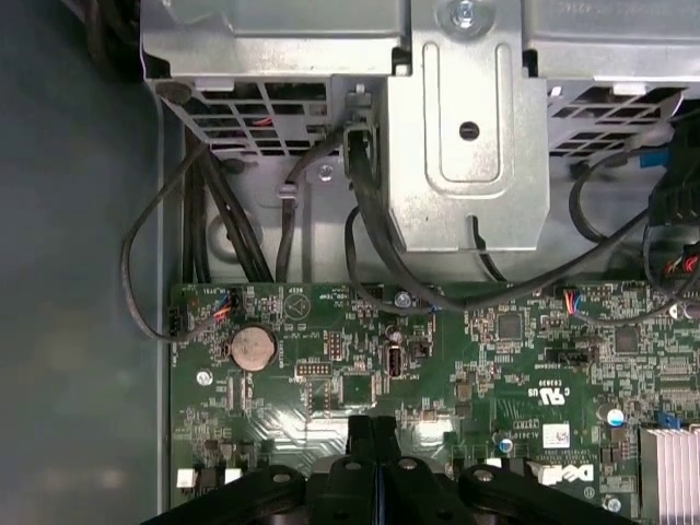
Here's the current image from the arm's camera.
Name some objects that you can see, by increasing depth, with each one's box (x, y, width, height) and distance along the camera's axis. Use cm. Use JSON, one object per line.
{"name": "perforated metal drive cage", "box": [141, 0, 559, 252], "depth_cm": 12.9}
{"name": "silver metal bracket", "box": [380, 0, 169, 252], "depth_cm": 13.1}
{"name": "black cable", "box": [348, 140, 298, 173], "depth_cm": 13.8}
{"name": "black plastic connector", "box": [649, 118, 51, 108], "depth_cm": 15.6}
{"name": "black cable", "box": [276, 128, 67, 155], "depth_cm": 18.0}
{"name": "black cable", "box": [569, 149, 95, 94], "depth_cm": 19.9}
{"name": "silver heat sink", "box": [640, 430, 60, 95], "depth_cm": 20.0}
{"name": "black cable", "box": [642, 223, 58, 84], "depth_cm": 20.8}
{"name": "green circuit board", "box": [171, 282, 529, 236], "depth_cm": 20.9}
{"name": "black cable", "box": [345, 207, 87, 109], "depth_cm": 21.1}
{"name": "black cable", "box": [202, 154, 73, 128], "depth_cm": 21.1}
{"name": "black cable", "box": [474, 230, 34, 52], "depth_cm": 21.4}
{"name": "black cable", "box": [199, 161, 60, 121], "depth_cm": 21.6}
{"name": "black cable", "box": [191, 163, 20, 120], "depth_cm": 21.9}
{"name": "silver metal bracket", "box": [277, 184, 22, 17], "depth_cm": 21.9}
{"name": "black cable", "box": [182, 166, 14, 117], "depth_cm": 22.0}

